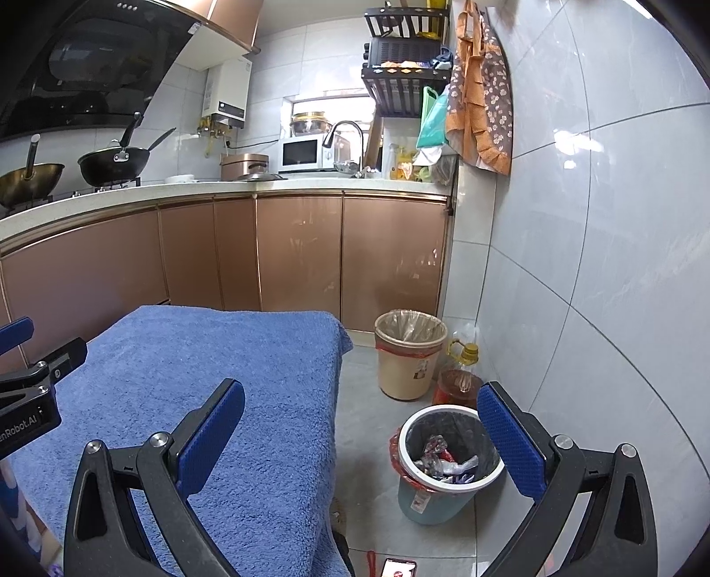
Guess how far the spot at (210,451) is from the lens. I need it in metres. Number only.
0.072
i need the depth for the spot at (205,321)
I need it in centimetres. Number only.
52.8
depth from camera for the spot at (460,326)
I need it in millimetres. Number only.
1004
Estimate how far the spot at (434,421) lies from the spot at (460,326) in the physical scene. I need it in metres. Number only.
0.497
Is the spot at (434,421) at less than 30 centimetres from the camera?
no
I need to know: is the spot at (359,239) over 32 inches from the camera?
yes
